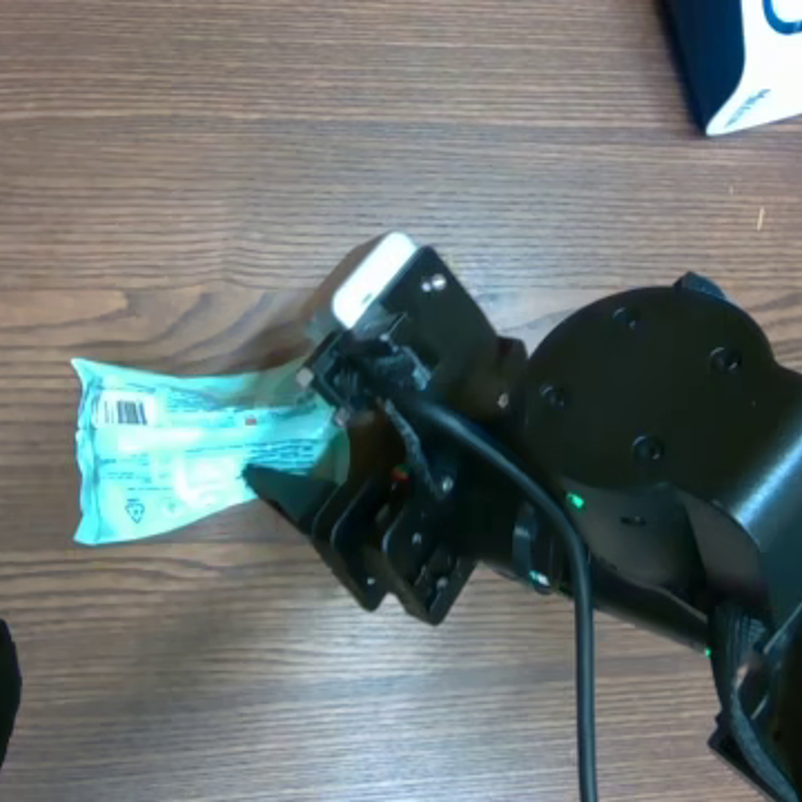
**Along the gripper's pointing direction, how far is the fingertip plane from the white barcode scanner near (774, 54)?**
31.6 cm

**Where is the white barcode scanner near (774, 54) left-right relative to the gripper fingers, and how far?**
18.6 cm right

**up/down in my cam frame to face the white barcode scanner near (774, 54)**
up

